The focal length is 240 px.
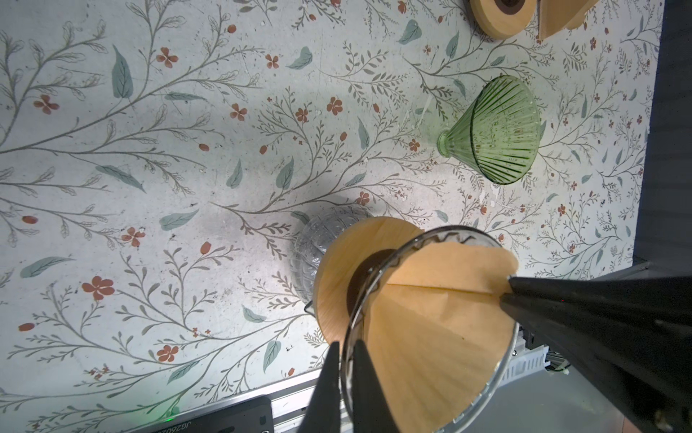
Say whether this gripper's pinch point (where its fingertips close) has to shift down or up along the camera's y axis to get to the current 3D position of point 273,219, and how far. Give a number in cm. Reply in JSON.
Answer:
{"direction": "up", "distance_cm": 4.8}

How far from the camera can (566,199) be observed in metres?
0.410

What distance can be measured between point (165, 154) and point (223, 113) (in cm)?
5.8

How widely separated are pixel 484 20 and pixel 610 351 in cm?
32.6

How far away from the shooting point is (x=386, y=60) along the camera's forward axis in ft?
0.871

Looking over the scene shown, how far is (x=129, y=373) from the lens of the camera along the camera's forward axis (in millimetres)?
214

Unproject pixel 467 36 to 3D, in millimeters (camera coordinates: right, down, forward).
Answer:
(150, -208, 300)

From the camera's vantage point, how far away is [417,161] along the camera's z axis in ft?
0.971

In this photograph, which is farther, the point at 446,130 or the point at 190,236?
the point at 446,130

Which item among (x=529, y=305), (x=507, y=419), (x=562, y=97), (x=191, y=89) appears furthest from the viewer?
(x=507, y=419)

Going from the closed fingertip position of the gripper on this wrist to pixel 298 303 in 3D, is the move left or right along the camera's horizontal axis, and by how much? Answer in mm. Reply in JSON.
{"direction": "left", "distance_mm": 50}

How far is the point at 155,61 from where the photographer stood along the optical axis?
0.195 metres

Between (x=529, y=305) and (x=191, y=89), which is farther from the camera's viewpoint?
(x=191, y=89)

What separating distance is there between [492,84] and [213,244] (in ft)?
0.965

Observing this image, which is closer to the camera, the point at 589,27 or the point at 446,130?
the point at 446,130

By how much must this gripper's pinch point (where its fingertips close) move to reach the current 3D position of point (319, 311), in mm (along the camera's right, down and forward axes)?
(-17, 7, 65)

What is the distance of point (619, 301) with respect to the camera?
102mm

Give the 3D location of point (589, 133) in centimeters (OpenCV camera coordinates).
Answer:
(41.1, -13.2, 41.0)

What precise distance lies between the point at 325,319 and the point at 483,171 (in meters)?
0.190

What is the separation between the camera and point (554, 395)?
46.7 cm

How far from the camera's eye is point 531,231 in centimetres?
38.7

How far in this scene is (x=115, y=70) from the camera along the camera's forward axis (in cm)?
18.7

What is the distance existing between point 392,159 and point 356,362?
0.769 ft

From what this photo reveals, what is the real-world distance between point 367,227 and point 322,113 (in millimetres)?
140

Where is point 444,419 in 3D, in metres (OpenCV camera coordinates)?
(0.053, 0.101, 0.130)

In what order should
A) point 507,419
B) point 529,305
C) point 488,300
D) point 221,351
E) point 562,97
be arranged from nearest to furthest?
1. point 529,305
2. point 488,300
3. point 221,351
4. point 562,97
5. point 507,419

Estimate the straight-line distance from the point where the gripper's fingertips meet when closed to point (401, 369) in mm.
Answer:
67
